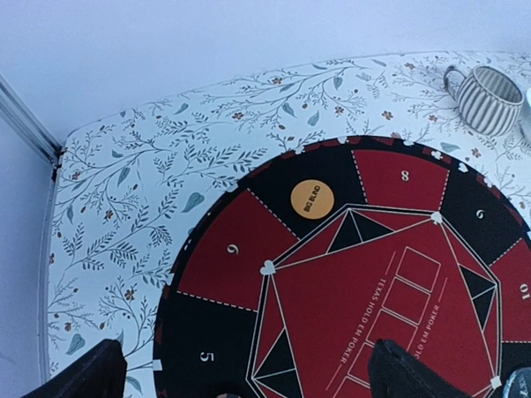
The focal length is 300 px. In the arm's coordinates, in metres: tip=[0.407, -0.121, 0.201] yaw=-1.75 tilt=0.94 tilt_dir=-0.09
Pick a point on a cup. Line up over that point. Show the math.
Cup: pixel (489, 99)
Spot straight below the gripper: (272, 356)
Error right in the image ≈ 0.304 m
Error up in the image ≈ 0.262 m
Image right, in the arm's axes = (cos(yaw), sin(yaw)) = (cos(-1.75), sin(-1.75)) = (-0.178, -0.984)
Image up, in the arm's axes = (-sin(yaw), cos(yaw)) = (0.984, -0.178)
Move = error right × image right + error up × image up = 0.304 × (-0.178, -0.984) + 0.262 × (0.984, -0.178) = (0.204, -0.346) m
New position = tip + move = (0.407, -0.121) + (0.204, -0.346) = (0.611, -0.467) m
Length of the move = √(0.204² + (-0.346)²) = 0.402 m
Lined up before moving (within 0.02 m)? 0.402 ≥ 0.02, so no
